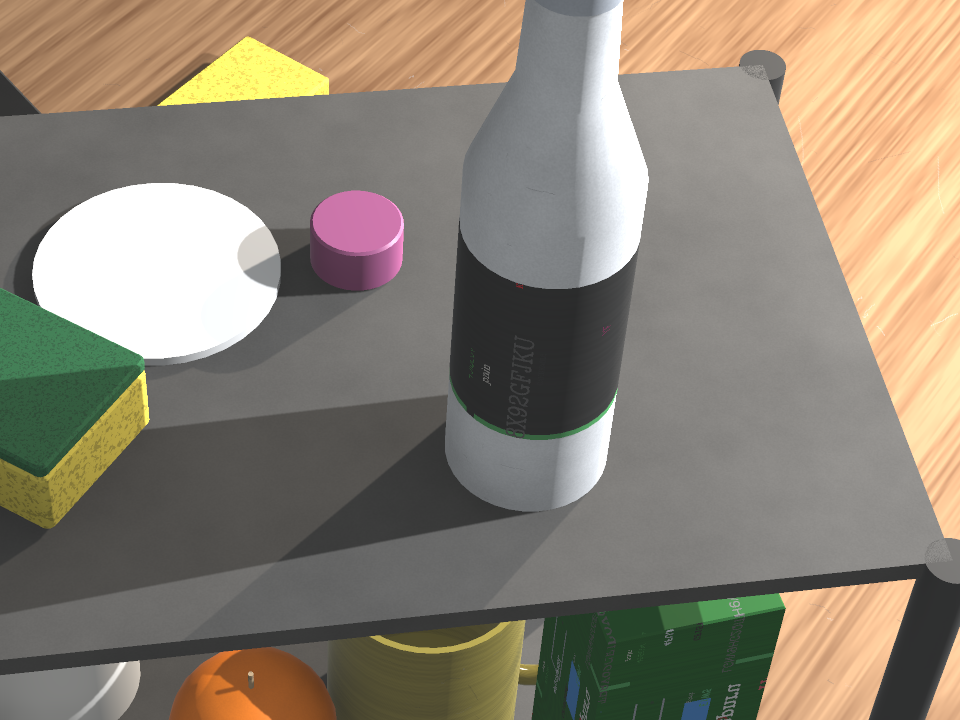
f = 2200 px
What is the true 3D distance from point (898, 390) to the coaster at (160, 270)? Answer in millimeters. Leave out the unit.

538

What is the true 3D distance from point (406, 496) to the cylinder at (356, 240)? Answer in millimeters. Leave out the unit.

113

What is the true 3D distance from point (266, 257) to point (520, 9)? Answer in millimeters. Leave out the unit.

639

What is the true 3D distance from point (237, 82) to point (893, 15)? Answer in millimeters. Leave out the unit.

449

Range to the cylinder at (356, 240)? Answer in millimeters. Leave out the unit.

847

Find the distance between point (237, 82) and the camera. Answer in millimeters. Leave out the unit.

1356

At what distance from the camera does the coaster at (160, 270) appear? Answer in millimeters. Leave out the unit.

854

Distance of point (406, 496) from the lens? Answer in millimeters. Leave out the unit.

791

